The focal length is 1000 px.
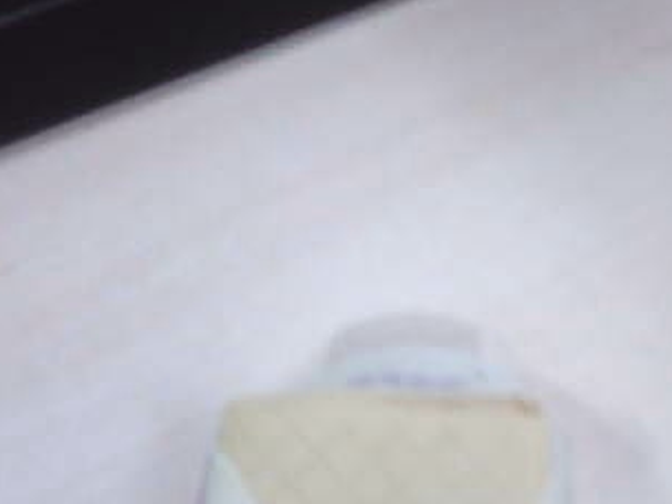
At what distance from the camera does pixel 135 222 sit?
20.8 centimetres

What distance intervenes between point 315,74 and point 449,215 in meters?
0.050

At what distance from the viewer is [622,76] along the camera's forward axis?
236mm

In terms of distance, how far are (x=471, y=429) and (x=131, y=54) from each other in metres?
0.120

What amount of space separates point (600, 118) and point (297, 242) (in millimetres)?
78

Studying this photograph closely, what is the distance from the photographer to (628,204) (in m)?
0.212

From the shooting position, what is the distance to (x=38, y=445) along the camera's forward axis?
17.8 cm

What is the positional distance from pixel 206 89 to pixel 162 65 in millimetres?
11

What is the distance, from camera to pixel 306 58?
0.238 m

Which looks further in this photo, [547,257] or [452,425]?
[547,257]

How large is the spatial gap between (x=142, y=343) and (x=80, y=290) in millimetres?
17

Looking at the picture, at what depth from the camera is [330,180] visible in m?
0.216

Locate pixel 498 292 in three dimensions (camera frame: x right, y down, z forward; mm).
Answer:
(32, 8, 198)

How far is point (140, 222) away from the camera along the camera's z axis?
20.8 cm

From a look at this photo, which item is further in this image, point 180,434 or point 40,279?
point 40,279

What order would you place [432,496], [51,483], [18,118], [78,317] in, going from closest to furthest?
[432,496]
[51,483]
[78,317]
[18,118]

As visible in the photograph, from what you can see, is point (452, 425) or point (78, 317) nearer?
point (452, 425)

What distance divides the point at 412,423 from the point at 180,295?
6.8 cm

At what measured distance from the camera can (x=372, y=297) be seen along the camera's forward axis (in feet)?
0.646

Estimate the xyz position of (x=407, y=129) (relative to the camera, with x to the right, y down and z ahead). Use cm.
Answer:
(1.6, -2.7, 22.5)

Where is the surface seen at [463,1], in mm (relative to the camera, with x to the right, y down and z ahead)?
(32, -63, 251)

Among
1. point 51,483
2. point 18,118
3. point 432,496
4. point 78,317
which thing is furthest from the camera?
point 18,118

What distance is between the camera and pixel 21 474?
0.575 feet
